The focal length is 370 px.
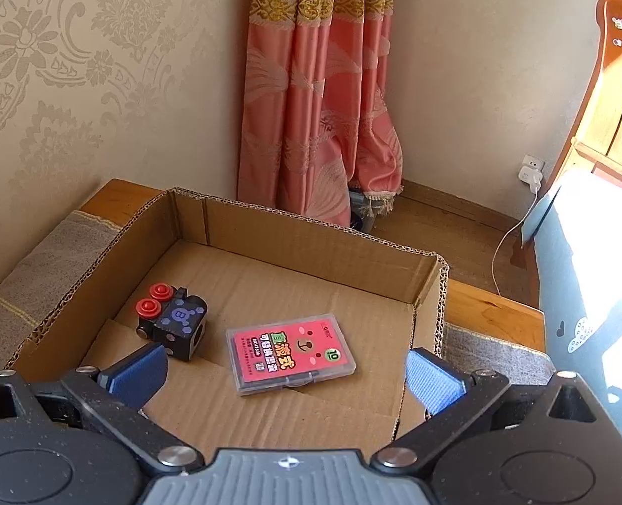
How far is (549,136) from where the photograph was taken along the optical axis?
3.565 ft

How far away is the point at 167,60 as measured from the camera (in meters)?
0.491

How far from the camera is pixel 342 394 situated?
26.0 centimetres

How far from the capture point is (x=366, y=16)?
2.588 ft

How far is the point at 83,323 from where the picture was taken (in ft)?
0.790

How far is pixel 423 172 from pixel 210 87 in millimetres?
931

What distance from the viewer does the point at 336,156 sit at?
0.996m

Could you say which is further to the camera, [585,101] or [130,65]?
[585,101]

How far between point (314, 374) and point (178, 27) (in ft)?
1.758

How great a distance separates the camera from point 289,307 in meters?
0.315

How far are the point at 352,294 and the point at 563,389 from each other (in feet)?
0.856

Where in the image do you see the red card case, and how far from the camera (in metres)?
(291, 353), 0.265 metres

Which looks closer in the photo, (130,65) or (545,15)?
(130,65)

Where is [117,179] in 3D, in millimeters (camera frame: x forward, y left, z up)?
(442, 256, 100)

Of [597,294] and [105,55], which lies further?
[597,294]

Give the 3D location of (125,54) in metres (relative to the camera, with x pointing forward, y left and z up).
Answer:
(0.398, 0.241, 0.266)

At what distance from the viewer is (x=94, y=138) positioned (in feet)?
1.329

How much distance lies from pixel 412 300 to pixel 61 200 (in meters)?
0.417

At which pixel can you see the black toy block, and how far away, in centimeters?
[173, 320], 25.0 centimeters
